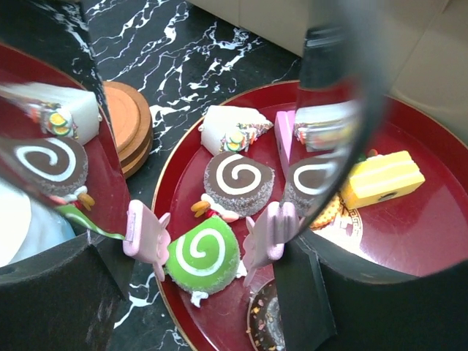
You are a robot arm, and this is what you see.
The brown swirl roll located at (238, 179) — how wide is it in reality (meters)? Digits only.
0.06
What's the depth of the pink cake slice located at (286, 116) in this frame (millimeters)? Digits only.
307
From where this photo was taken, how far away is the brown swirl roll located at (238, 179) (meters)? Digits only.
0.27
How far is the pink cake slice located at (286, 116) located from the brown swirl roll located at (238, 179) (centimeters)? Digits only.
9
